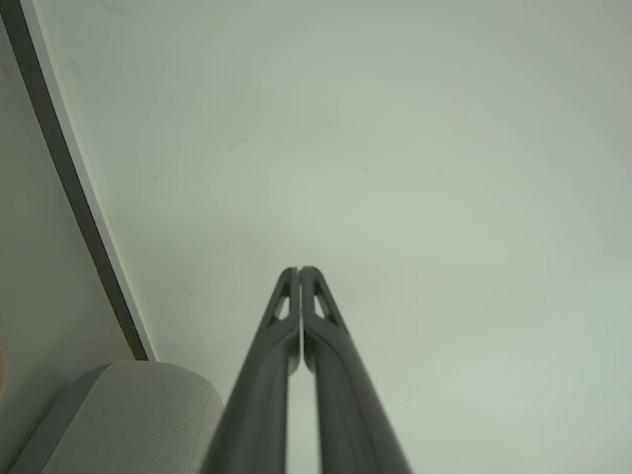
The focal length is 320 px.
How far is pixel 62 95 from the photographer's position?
532 millimetres

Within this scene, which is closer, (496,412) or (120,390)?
(120,390)

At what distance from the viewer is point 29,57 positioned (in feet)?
1.636

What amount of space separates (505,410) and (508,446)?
10.06 inches

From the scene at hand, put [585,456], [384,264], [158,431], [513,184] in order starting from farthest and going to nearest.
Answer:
[585,456] > [384,264] > [513,184] > [158,431]

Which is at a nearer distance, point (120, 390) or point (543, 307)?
point (120, 390)

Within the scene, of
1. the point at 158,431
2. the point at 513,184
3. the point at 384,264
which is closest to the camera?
the point at 158,431

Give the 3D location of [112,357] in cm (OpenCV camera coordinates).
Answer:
(-53.4, 31.6, 78.5)

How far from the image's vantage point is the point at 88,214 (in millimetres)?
654

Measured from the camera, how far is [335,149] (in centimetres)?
60.9

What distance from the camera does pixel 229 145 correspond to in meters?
0.598

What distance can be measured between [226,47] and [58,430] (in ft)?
2.368

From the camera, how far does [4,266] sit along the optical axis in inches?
19.18

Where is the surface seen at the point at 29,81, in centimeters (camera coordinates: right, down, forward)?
(-50.1, -27.6, 51.9)

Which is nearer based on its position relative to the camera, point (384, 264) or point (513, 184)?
point (513, 184)

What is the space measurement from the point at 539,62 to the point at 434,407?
964mm

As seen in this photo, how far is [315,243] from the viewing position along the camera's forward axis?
71.3 cm

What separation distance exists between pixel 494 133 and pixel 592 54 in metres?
0.180

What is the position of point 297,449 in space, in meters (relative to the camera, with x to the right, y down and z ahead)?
(-0.065, 0.753, 1.088)

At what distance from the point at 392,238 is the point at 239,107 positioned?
407 millimetres

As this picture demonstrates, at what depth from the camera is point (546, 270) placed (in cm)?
75.3

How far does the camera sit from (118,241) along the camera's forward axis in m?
0.697

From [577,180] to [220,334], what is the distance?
0.877m
